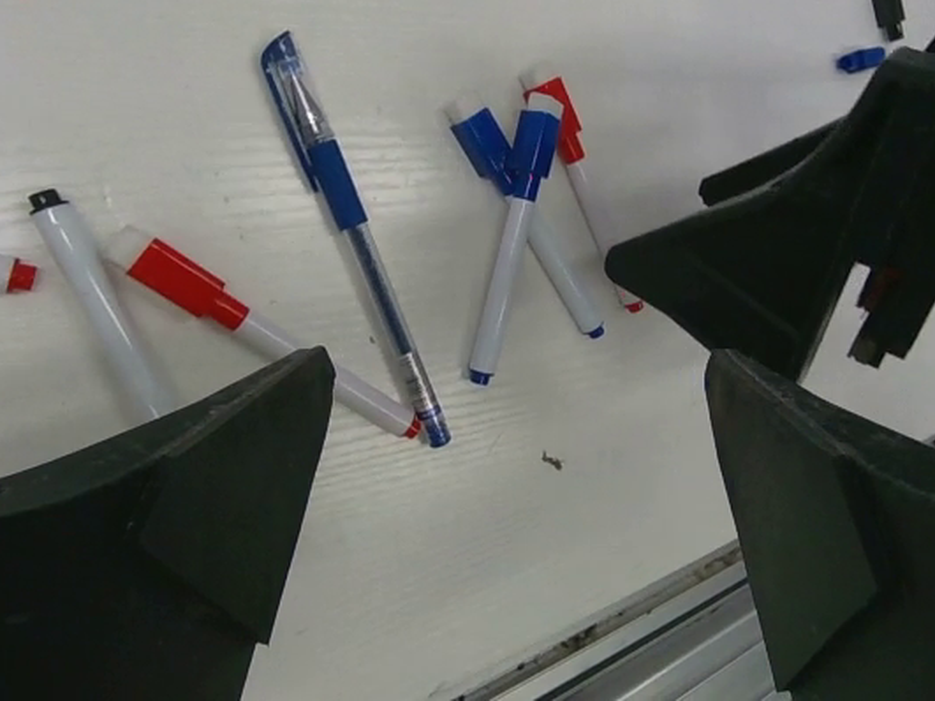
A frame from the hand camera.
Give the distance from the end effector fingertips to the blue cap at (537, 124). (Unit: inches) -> 5.1
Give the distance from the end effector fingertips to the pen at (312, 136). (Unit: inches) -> 4.7
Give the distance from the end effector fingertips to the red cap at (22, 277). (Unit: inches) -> 5.4
